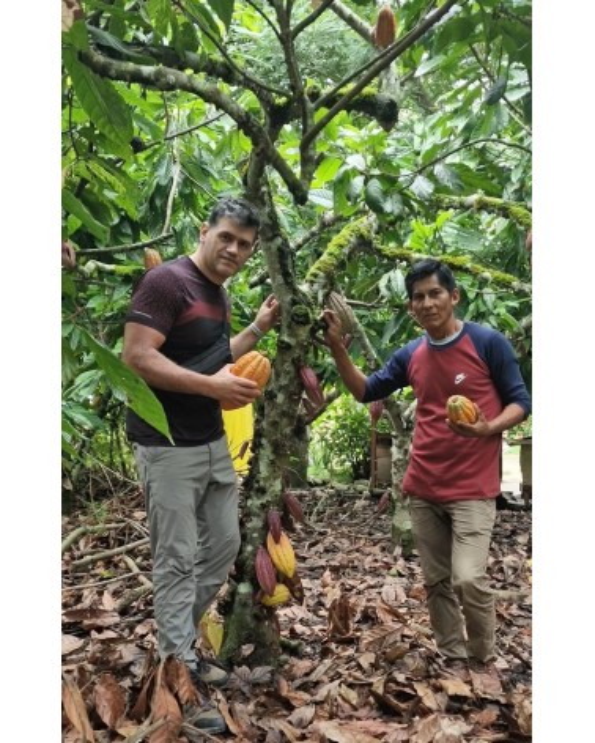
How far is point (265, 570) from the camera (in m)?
2.092
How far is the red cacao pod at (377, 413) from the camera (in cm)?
361.2
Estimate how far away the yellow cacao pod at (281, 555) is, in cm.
212.7
